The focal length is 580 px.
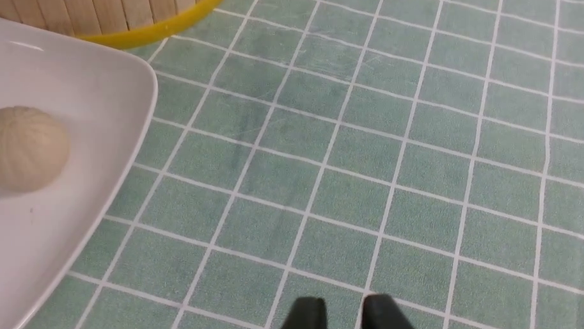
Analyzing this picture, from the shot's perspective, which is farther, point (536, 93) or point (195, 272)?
point (536, 93)

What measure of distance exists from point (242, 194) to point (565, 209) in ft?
0.700

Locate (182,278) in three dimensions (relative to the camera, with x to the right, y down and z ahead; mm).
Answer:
(-63, 66, 338)

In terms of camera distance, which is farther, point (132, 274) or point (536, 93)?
point (536, 93)

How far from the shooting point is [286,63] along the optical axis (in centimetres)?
44.7

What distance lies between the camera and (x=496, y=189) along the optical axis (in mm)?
385

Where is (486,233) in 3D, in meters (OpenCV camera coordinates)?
(0.124, 0.044, 0.364)

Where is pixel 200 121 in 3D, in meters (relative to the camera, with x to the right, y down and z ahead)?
(-0.063, -0.029, 0.408)

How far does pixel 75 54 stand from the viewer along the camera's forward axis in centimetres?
41.1

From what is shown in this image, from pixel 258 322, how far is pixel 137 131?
0.472ft

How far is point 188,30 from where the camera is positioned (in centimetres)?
46.1

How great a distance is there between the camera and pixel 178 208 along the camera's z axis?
0.366 meters

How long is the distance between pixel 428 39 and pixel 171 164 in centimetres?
23.1

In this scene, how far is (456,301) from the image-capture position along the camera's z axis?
33.6cm

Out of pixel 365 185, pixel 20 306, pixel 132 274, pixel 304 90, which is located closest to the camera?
pixel 20 306

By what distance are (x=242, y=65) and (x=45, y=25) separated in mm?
139

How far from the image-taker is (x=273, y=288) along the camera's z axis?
0.337 meters

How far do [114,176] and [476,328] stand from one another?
23.3cm

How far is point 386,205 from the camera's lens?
374 mm

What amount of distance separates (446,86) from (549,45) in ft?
0.348

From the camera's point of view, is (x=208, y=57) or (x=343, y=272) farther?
(x=208, y=57)

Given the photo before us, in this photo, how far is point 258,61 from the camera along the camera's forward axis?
44.6cm

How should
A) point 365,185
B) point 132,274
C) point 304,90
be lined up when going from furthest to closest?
point 304,90
point 365,185
point 132,274
